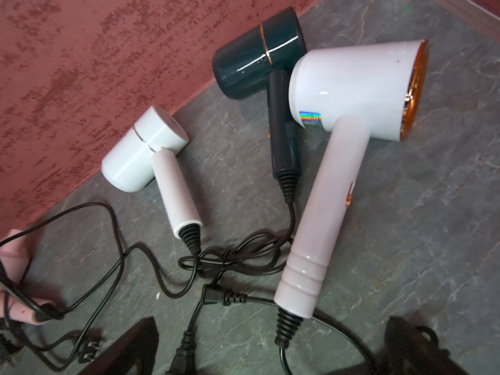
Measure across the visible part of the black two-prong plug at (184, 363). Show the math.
Actual size ≈ 2.6 cm
Endpoints: (173, 358), (196, 369)
Apparent size = √((196 - 173)² + (369 - 358)²) = 25 px
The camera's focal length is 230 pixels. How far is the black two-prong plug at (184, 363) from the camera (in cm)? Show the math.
Depth = focal length · actual size / apparent size = 230 · 2.6 / 25 = 23.9 cm
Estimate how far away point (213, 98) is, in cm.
38.2
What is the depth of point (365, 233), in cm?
21.8
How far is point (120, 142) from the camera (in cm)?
32.9
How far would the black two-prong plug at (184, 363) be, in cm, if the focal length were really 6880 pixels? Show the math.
Depth = focal length · actual size / apparent size = 6880 · 2.6 / 25 = 715.5 cm
